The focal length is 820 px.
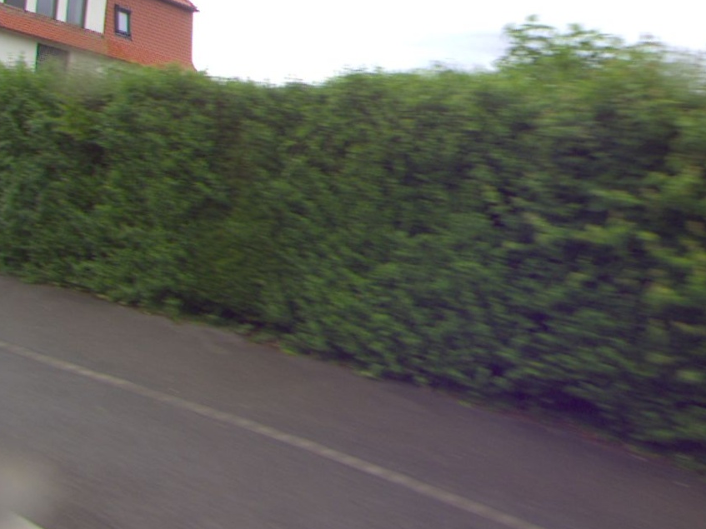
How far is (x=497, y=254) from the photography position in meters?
6.00

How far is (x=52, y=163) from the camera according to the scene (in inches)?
362

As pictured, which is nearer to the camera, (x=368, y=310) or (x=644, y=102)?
(x=644, y=102)

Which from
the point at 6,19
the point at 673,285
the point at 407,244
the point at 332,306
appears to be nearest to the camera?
the point at 673,285

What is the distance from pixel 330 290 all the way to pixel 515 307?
174cm

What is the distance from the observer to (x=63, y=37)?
32.1 m

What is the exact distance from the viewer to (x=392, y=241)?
663cm

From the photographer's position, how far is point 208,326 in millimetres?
8054

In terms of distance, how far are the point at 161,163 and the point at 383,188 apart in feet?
8.35

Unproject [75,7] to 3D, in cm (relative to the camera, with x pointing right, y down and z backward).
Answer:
(-1060, -965, -3353)

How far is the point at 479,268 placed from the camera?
19.8 ft

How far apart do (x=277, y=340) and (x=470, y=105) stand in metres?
2.76

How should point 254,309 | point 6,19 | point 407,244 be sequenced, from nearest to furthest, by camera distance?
point 407,244 < point 254,309 < point 6,19

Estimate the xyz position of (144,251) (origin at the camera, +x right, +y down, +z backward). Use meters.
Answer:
(-1.98, -0.14, -8.42)

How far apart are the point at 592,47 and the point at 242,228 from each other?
3.49 meters

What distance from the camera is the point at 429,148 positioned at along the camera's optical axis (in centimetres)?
645

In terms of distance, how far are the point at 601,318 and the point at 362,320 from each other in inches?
83.9

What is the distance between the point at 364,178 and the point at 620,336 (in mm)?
2458

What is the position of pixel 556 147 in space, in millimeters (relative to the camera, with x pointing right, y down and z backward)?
(1479, -821, -5812)

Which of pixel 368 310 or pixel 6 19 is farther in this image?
pixel 6 19

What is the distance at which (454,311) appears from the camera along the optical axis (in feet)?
20.9

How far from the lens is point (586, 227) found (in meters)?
5.60

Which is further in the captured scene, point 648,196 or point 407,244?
point 407,244
